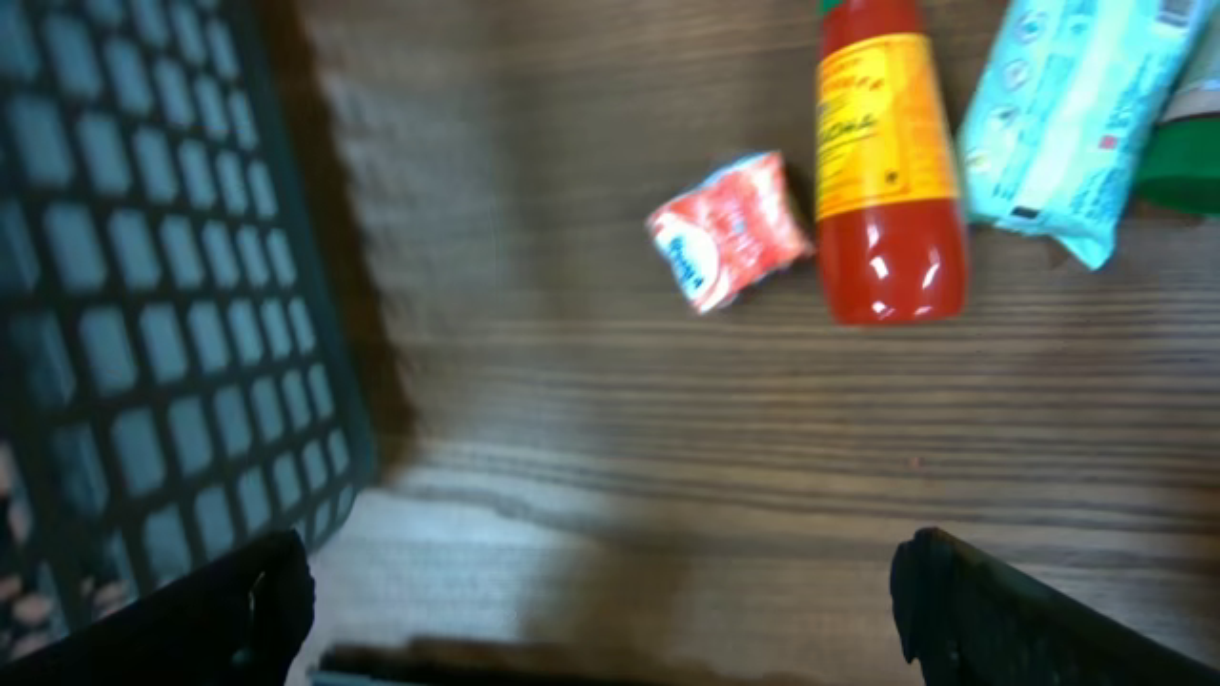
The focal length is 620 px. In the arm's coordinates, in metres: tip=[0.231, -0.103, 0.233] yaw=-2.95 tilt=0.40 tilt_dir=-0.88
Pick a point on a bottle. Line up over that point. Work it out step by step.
Bottle: pixel (891, 221)
Going straight down, the gripper lands at: (701, 361)
Offset right in the image ≈ 0.081 m
Offset up in the image ≈ 0.069 m
Image right, in the arm's axes = (cos(yaw), sin(yaw)) = (cos(-2.95), sin(-2.95)) = (-0.982, -0.190)
Image up, in the arm's axes = (-sin(yaw), cos(yaw)) = (0.190, -0.982)
Move = offset right * image right + offset up * image up = 0.081 * (-0.982, -0.190) + 0.069 * (0.190, -0.982) = (-0.066, -0.083) m
New position = tip + move = (0.231, -0.103) + (-0.066, -0.083) = (0.165, -0.186) m
Length of the move = sqrt((-0.066)^2 + (-0.083)^2) = 0.106 m
Lined up before moving (within 0.02 m)? 0.106 >= 0.02, so no
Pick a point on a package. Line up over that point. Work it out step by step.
Package: pixel (727, 229)
Going straight down, the gripper lands at: (701, 361)
Offset right in the image ≈ 0.012 m
Offset up in the image ≈ 0.069 m
Image right, in the arm's axes = (cos(yaw), sin(yaw)) = (cos(-2.95), sin(-2.95)) = (-0.982, -0.190)
Image up, in the arm's axes = (-sin(yaw), cos(yaw)) = (0.190, -0.982)
Move = offset right * image right + offset up * image up = 0.012 * (-0.982, -0.190) + 0.069 * (0.190, -0.982) = (0.001, -0.070) m
New position = tip + move = (0.231, -0.103) + (0.001, -0.070) = (0.232, -0.173) m
Length of the move = sqrt(0.001^2 + (-0.070)^2) = 0.070 m
Lined up before moving (within 0.02 m)? 0.070 >= 0.02, so no
